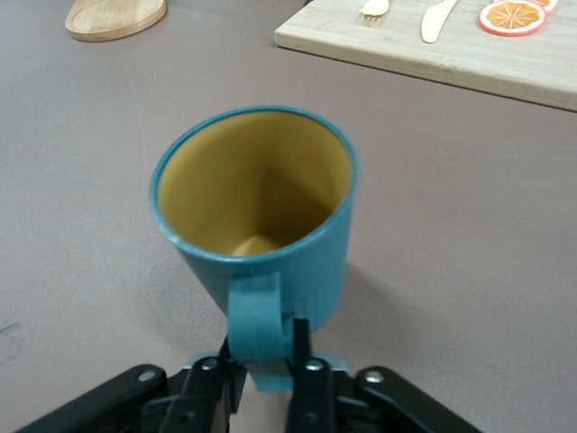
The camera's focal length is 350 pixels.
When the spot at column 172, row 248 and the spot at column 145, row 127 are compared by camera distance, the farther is the spot at column 145, row 127.
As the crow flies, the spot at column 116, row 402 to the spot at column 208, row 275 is 4.6 centimeters.
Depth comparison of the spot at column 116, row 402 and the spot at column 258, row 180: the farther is the spot at column 258, row 180.
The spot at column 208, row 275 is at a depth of 12.5 centimeters.
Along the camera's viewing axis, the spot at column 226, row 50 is 40.2 centimeters out.
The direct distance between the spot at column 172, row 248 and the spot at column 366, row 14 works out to 33.1 centimeters.
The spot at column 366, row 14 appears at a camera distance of 38.5 centimeters.
